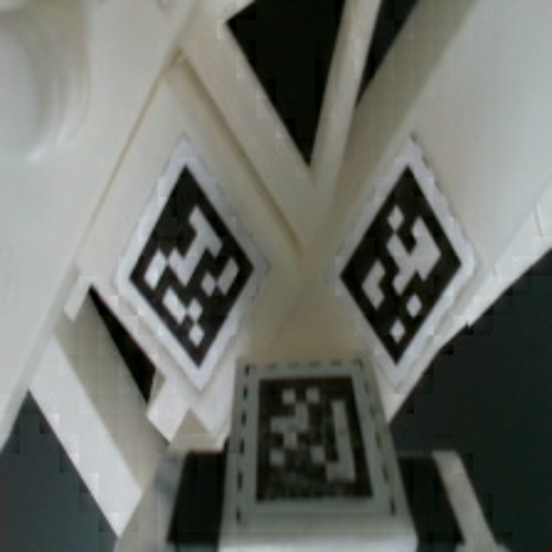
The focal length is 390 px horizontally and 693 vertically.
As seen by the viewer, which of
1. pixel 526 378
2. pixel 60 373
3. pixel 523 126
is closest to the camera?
pixel 523 126

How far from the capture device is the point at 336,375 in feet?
0.260

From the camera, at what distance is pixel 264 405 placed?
0.245 ft

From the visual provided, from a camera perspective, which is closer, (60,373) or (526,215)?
(526,215)

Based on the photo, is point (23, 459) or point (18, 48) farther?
point (23, 459)

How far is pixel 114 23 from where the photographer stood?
7.6cm

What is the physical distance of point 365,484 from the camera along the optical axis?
0.213 feet

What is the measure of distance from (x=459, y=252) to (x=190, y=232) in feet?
0.202

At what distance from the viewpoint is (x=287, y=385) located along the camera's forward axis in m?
0.078

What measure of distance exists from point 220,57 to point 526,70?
6.5 centimetres

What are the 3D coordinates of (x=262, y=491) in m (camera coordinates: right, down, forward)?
(-0.003, 0.020, 0.064)

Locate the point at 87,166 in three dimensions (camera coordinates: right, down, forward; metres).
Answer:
(-0.040, -0.012, 0.082)

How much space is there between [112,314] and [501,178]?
0.182 metres

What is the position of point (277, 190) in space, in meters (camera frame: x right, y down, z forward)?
(-0.001, -0.011, 0.094)

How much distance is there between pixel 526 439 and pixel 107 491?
8.32 inches

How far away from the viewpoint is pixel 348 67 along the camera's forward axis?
0.292 feet

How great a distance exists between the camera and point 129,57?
78 millimetres

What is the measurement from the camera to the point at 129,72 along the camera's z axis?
0.078 meters

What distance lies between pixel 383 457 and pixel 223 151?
48 mm

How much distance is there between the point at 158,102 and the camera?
0.080 m

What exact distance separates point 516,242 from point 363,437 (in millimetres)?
131

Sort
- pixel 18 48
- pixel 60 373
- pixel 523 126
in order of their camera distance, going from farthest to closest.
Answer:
pixel 60 373
pixel 523 126
pixel 18 48
